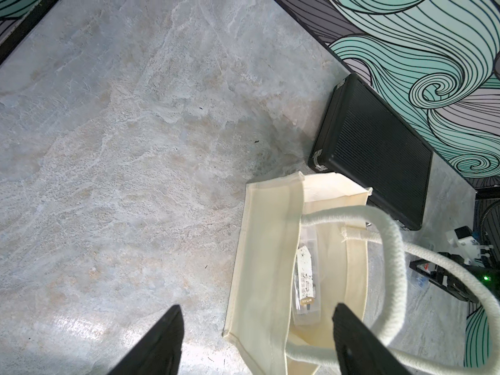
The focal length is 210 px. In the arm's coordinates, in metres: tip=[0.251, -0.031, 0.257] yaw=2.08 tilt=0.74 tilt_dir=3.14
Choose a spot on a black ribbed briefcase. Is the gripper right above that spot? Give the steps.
Black ribbed briefcase: pixel (374, 152)
Spot straight below the gripper: (190, 250)
Gap right in the image: about 0.358 m
Gap up in the image: about 0.180 m
Image right, in the arm's axes = (cos(yaw), sin(yaw)) = (cos(2.08), sin(2.08)) = (-0.487, 0.873)
Image up, in the arm's axes = (-sin(yaw), cos(yaw)) = (-0.873, -0.487)
Move = gap right * image right + gap up * image up = 0.358 * (-0.487, 0.873) + 0.180 * (-0.873, -0.487) = (-0.331, 0.225) m
Target = tip + move = (0.251, -0.031) + (-0.331, 0.225) = (-0.080, 0.194) m
Distance to move = sqrt((-0.331)^2 + 0.225^2) = 0.400 m
Lined up (within 0.02 m)? 0.400 >= 0.02, so no
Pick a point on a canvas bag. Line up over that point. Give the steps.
Canvas bag: pixel (267, 244)
Spot straight below the gripper: (190, 250)
Gap right in the image: about 0.087 m
Gap up in the image: about 0.014 m
Image right, in the arm's axes = (cos(yaw), sin(yaw)) = (cos(2.08), sin(2.08)) = (-0.487, 0.873)
Image up, in the arm's axes = (-sin(yaw), cos(yaw)) = (-0.873, -0.487)
Move = gap right * image right + gap up * image up = 0.087 * (-0.487, 0.873) + 0.014 * (-0.873, -0.487) = (-0.055, 0.069) m
Target = tip + move = (0.251, -0.031) + (-0.055, 0.069) = (0.196, 0.038) m
Distance to move = sqrt((-0.055)^2 + 0.069^2) = 0.088 m
Lined up before moving (within 0.02 m)? 0.088 >= 0.02, so no
